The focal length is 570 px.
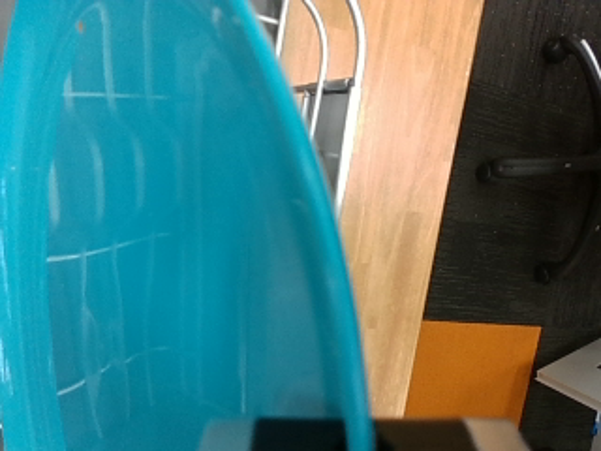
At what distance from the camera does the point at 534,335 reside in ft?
5.31

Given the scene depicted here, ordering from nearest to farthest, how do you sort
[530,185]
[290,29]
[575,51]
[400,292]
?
[290,29]
[400,292]
[575,51]
[530,185]

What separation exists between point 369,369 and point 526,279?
1.21 meters

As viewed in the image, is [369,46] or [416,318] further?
[416,318]

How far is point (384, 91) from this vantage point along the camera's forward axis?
0.44 meters

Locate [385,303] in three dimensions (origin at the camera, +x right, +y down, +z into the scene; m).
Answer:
(0.063, 0.066, 0.479)

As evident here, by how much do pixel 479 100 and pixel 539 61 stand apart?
20.8cm

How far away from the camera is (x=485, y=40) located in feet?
4.50

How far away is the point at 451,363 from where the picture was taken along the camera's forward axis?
59.30 inches

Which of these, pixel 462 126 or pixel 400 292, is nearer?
pixel 400 292

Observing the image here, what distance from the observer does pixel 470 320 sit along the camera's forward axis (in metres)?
1.51

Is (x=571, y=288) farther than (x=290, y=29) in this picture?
Yes

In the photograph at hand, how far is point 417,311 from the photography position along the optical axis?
19.48 inches

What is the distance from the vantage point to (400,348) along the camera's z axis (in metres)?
0.49

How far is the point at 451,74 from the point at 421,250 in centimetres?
14.7

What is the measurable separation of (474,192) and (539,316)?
1.466ft

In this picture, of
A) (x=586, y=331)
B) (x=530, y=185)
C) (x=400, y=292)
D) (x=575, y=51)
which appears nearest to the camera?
(x=400, y=292)

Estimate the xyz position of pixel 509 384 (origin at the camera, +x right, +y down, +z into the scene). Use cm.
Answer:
(55.6, 44.5, 161.1)

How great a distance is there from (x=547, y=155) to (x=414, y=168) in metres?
1.19

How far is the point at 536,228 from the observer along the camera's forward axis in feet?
5.07

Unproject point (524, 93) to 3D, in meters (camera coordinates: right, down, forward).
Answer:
(0.538, -0.330, 1.450)

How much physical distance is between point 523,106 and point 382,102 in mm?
1136

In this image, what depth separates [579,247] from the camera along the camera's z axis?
148.2 cm
